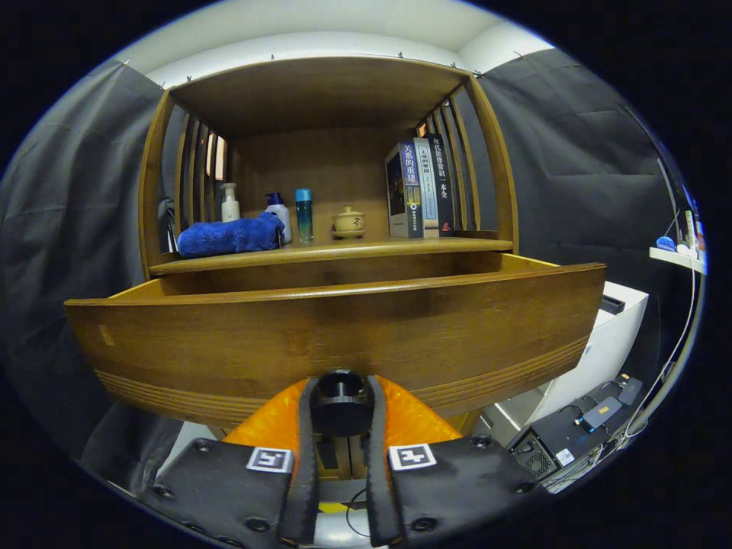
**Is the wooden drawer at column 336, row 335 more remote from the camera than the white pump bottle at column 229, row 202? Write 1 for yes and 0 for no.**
0

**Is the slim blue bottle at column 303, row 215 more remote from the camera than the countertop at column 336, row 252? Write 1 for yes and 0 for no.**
1

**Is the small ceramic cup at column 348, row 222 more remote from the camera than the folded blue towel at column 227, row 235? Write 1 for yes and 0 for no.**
1

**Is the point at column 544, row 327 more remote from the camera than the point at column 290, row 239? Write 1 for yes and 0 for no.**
0

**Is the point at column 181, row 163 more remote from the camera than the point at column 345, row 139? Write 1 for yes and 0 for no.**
0

